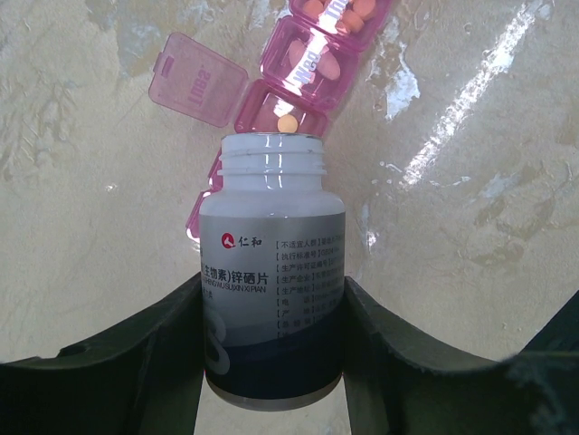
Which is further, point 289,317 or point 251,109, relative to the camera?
point 251,109

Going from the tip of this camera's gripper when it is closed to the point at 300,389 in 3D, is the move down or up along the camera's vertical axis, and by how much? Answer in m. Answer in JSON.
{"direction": "down", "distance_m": 0.028}

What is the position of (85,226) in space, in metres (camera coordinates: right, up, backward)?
(-0.124, -0.003, -0.207)

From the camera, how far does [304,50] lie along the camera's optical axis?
15.4 centimetres

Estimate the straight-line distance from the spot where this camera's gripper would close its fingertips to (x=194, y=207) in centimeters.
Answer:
7.5

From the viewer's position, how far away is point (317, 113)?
0.168m

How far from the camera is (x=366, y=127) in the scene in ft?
0.584

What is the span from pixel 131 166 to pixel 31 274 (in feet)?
0.333

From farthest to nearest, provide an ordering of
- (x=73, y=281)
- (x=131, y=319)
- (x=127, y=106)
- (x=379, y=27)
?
(x=73, y=281) > (x=127, y=106) > (x=379, y=27) > (x=131, y=319)

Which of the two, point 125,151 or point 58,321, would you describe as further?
point 58,321

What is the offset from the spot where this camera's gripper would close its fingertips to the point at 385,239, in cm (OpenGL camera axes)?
(5.8, 1.4, -4.4)

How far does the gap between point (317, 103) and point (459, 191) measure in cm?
8.6

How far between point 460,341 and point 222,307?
0.159 metres

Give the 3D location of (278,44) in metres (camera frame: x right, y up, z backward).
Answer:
(-0.007, 0.076, -0.153)

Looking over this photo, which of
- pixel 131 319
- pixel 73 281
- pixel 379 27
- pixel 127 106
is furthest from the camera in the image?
pixel 73 281

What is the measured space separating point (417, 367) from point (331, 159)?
139 mm

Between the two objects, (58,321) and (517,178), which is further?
(58,321)

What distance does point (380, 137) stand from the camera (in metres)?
0.179

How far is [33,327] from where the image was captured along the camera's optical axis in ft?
0.754

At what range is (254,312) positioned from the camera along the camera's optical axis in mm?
104

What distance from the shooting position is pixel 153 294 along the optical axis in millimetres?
215

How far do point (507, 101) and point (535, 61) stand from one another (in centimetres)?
2.1

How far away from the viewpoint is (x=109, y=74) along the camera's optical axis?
18.3 centimetres

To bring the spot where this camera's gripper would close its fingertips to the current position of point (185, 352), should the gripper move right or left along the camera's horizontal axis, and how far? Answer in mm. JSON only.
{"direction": "left", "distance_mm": 25}

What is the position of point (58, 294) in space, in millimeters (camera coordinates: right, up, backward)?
(-150, -47, -221)

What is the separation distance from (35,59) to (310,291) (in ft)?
0.637

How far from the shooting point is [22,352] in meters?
0.236
